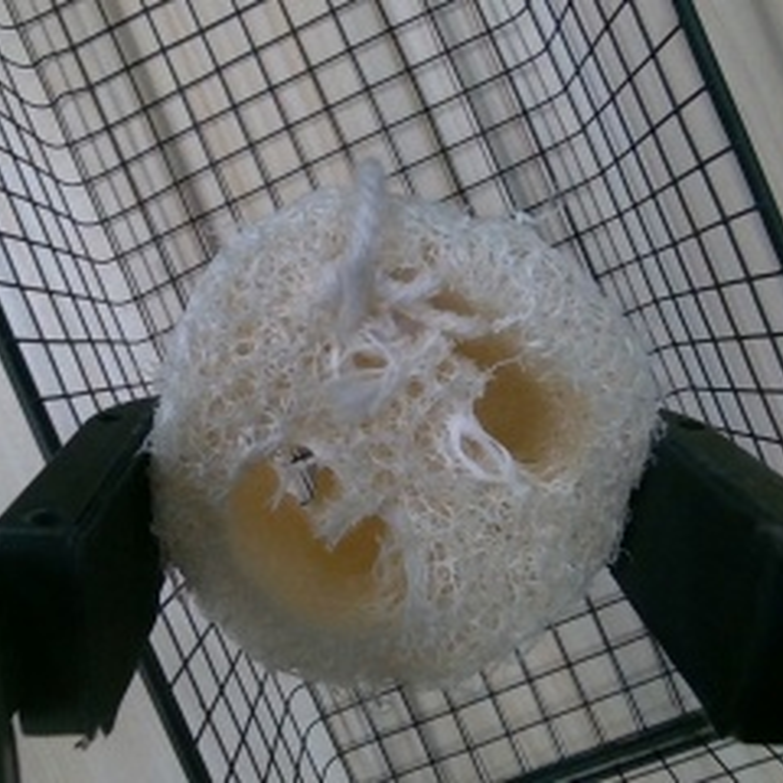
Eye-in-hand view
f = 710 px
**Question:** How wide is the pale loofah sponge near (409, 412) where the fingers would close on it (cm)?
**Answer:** 5.0 centimetres

